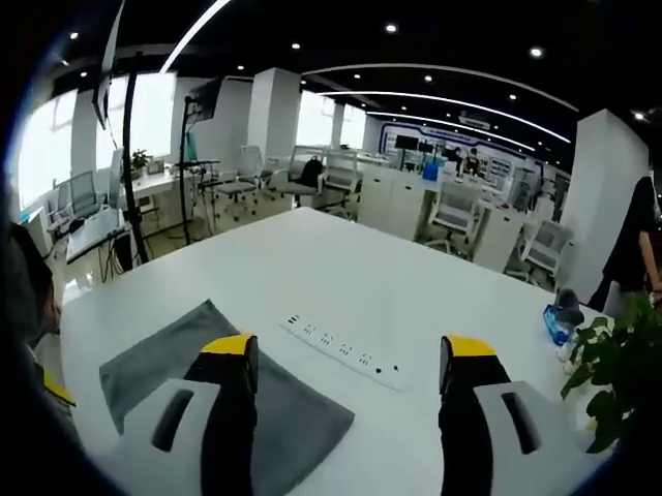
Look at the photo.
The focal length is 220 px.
Camera-to-white power strip at (345, 352) range?
Approximately 0.37 m.
I need to know which is nearer the camera, the spot at pixel (300, 363) or the spot at pixel (200, 211).
The spot at pixel (300, 363).
I want to know how far the spot at pixel (260, 177) is from the camera.
Approximately 3.10 m.
depth of the spot at pixel (268, 70)
Approximately 3.20 m.
